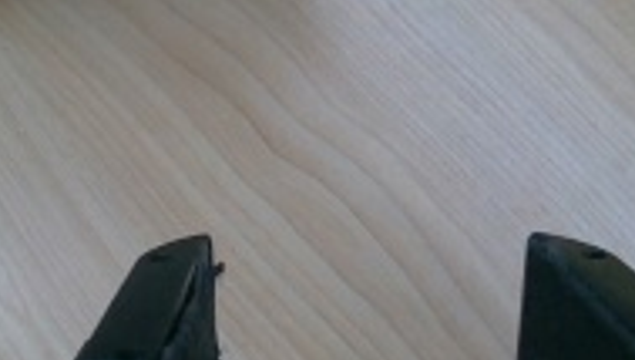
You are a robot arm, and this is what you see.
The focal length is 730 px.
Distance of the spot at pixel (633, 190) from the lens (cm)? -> 25.8
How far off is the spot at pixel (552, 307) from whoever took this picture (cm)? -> 9.2
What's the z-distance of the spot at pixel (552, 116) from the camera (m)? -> 0.267
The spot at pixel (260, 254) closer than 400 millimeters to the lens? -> yes
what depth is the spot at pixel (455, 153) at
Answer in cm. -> 26.5
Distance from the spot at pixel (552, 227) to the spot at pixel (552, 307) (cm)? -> 17.2
